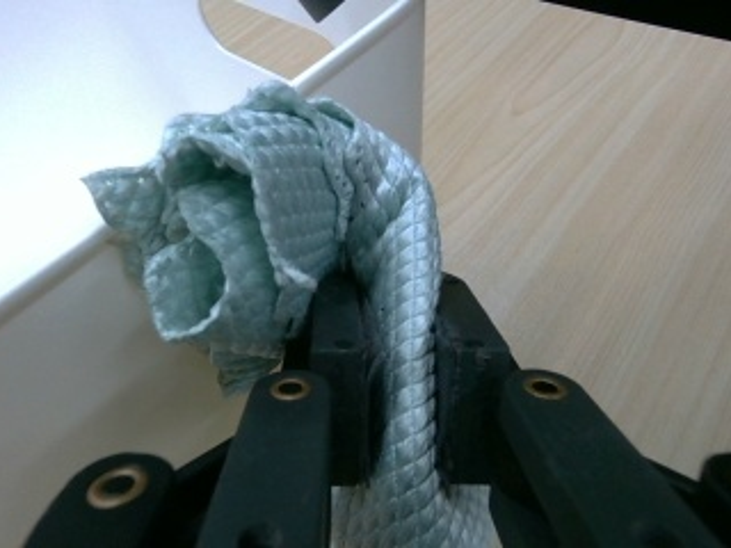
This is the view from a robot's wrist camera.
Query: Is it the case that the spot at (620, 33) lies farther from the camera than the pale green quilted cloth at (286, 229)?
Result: yes
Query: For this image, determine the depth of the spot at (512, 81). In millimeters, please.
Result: 317 mm
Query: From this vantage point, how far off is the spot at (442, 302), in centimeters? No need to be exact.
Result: 9 cm
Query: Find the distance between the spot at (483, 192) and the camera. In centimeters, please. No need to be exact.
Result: 26 cm
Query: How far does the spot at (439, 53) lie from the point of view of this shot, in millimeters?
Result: 343 mm
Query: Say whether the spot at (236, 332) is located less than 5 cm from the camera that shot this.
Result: no
